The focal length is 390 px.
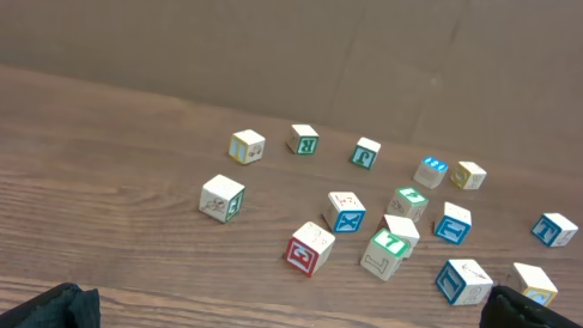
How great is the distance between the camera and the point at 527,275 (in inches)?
14.62

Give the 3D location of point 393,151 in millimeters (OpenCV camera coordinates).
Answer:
(160, -20, 621)

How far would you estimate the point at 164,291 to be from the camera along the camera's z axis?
286 mm

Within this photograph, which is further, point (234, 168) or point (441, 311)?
point (234, 168)

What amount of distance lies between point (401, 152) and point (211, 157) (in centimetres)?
31.4

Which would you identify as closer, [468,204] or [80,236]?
[80,236]

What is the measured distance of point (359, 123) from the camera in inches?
25.54

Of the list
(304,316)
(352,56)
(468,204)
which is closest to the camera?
(304,316)

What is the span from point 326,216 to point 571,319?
0.254 m

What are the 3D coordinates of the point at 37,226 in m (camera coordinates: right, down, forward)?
(-0.207, 0.051, 0.306)

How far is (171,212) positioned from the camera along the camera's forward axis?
36.4 centimetres

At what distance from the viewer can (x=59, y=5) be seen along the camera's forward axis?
535 millimetres

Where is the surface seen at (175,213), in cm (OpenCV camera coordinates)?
(-11.0, 4.7, 36.3)

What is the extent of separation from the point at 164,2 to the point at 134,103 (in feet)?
0.481

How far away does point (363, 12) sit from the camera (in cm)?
55.7

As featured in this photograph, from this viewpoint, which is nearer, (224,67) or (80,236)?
(80,236)

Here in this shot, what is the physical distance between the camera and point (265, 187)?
0.440 metres

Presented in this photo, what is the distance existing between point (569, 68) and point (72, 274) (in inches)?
28.52

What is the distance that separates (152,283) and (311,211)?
0.621 ft

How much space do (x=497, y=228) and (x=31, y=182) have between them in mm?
525

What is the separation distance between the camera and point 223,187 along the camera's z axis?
368mm

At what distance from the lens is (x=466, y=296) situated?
0.346 metres

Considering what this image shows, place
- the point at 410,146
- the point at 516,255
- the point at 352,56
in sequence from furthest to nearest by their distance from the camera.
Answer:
the point at 410,146, the point at 352,56, the point at 516,255
